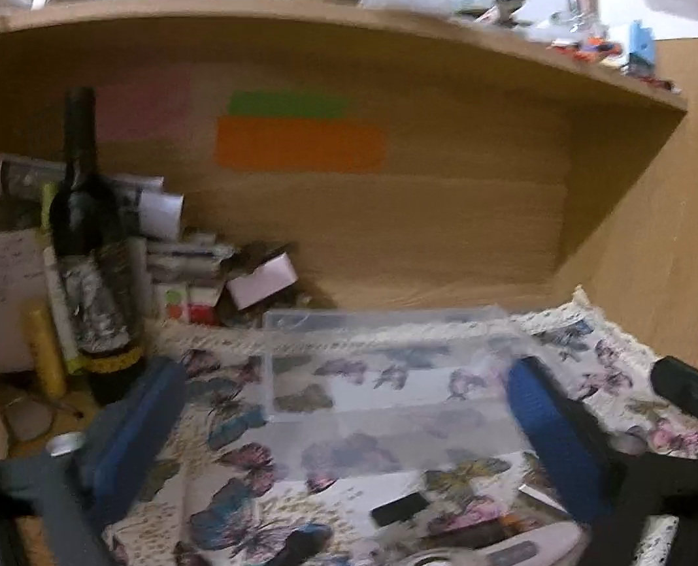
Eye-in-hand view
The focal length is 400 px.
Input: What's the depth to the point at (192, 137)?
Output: 16.9 inches.
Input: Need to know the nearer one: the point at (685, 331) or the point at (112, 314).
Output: The point at (112, 314).
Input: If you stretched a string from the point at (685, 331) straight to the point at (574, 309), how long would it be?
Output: 7.8 inches.
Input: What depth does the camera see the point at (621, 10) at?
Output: 16.2 inches.
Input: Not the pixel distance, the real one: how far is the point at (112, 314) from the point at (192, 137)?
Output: 9.4 inches.
